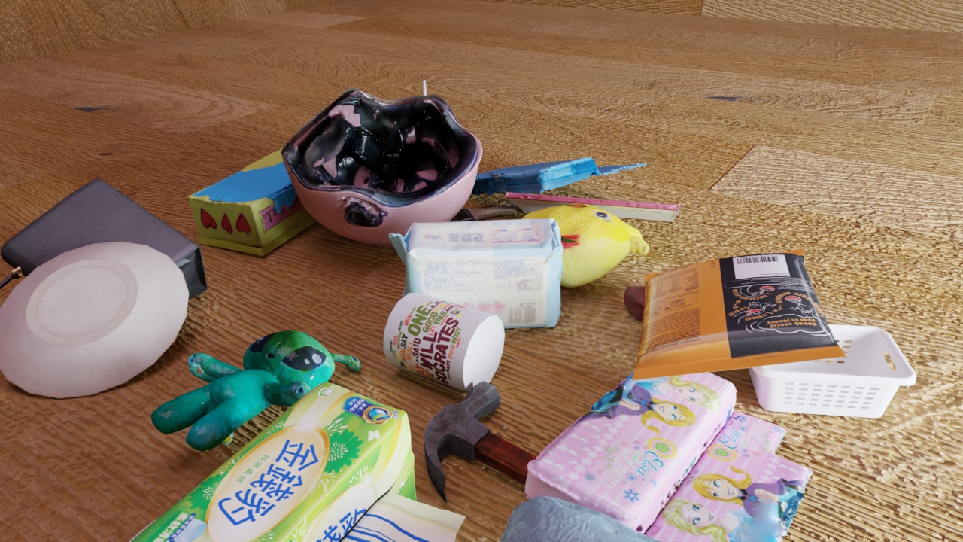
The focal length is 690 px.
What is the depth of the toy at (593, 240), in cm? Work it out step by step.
Opposite edges: (561, 284), (645, 241)
Real size: about 11.4 cm
Size in pixels = sqrt((645 - 561)^2 + (284 - 241)^2) = 94 px
Distance from the camera = focal length * real size / size in pixels = 690 * 11.4 / 94 = 83.7 cm
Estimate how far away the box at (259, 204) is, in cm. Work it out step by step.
Opposite edges: (198, 241), (295, 191)
Real size: about 15.5 cm
Size in pixels = sqrt((295 - 198)^2 + (241 - 191)^2) = 109 px
Distance from the camera = focal length * real size / size in pixels = 690 * 15.5 / 109 = 98.1 cm
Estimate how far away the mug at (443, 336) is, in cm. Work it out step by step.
Opposite edges: (385, 325), (500, 359)
Real size: about 11.6 cm
Size in pixels = sqrt((500 - 385)^2 + (359 - 325)^2) = 120 px
Distance from the camera = focal length * real size / size in pixels = 690 * 11.6 / 120 = 66.7 cm
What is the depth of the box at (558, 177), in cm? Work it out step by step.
Opposite edges: (473, 186), (646, 164)
Real size: about 24.9 cm
Size in pixels = sqrt((646 - 473)^2 + (186 - 164)^2) = 174 px
Distance from the camera = focal length * real size / size in pixels = 690 * 24.9 / 174 = 98.7 cm
